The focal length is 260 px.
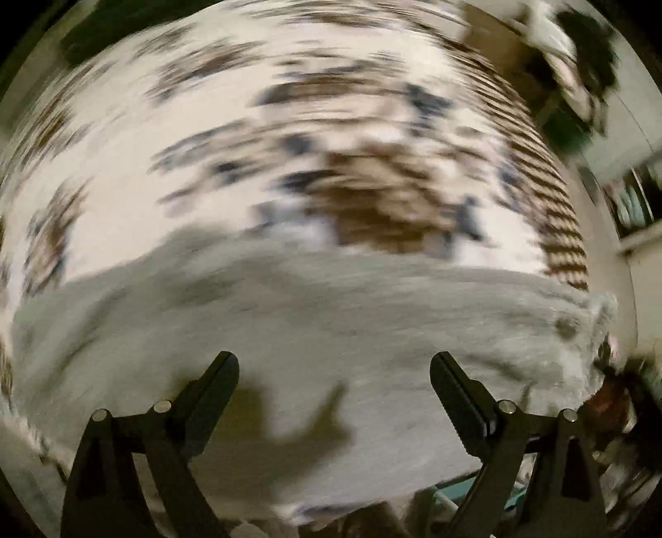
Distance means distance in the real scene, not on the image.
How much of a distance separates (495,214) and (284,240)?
0.245 meters

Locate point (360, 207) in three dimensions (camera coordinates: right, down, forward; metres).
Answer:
(0.026, -0.069, 0.232)

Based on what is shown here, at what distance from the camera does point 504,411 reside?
0.061 metres

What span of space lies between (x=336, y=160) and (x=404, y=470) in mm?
320

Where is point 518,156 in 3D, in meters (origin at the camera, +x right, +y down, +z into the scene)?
(0.297, -0.200, 0.290)

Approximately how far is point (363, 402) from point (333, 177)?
0.211 m

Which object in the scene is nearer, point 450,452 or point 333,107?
point 450,452

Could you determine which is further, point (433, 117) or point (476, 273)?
point (433, 117)

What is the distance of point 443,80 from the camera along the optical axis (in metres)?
0.311

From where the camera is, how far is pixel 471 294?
0.220 metres

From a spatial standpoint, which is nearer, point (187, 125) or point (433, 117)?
point (187, 125)

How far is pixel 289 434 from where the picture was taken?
184 mm

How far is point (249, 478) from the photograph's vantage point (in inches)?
6.57

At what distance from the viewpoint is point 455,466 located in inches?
7.69

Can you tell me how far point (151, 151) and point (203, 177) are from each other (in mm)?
105

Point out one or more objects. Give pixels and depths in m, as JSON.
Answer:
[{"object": "floral blanket", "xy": [257, 136], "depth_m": 0.238}, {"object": "grey fleece pants", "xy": [323, 327], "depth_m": 0.201}]

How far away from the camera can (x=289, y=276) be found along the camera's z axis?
20.3cm

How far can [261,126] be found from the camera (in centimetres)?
24.3
